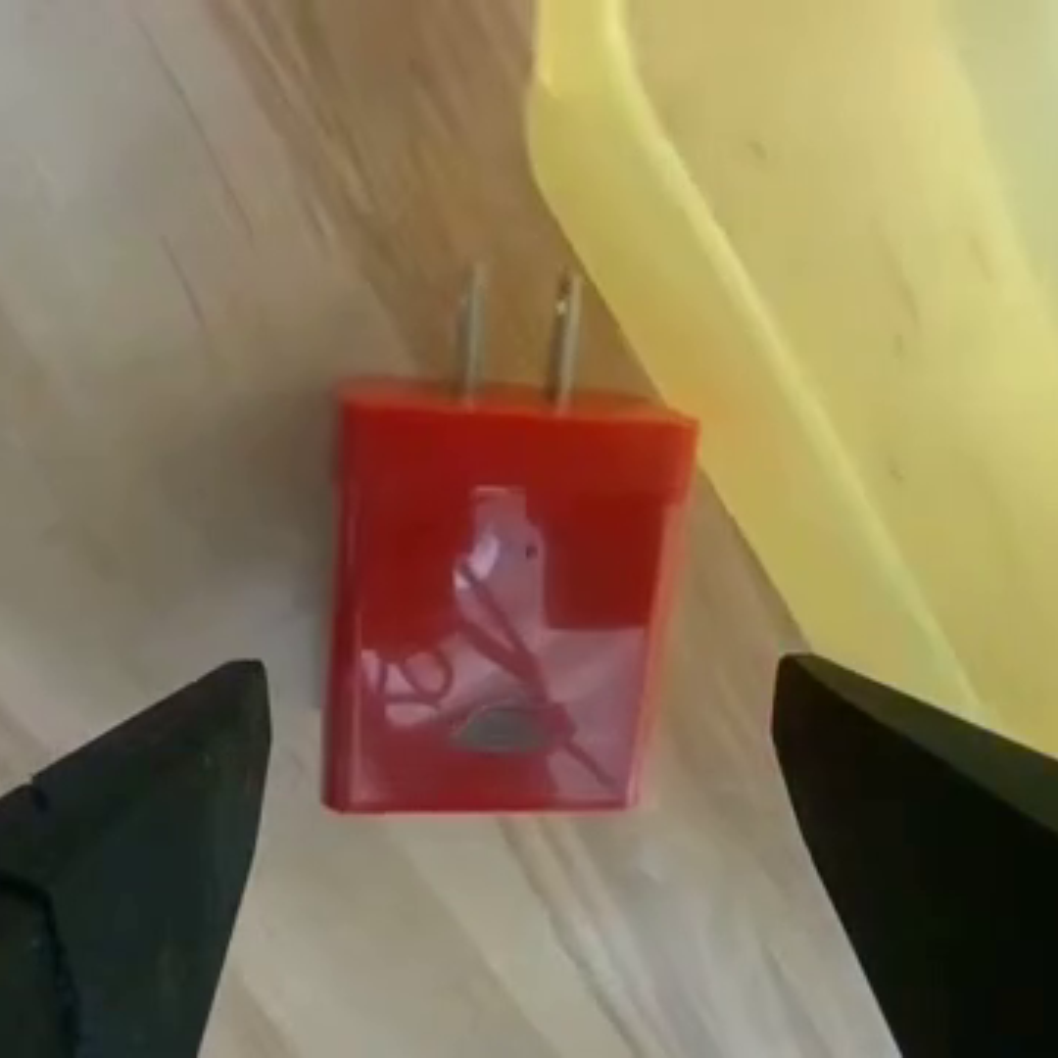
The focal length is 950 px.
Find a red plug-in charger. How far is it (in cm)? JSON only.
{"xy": [512, 483], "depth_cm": 11.7}
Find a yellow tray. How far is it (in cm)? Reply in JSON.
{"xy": [971, 224], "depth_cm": 14.8}
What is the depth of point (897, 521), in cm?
16.0
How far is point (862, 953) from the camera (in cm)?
8.9
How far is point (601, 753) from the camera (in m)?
0.130
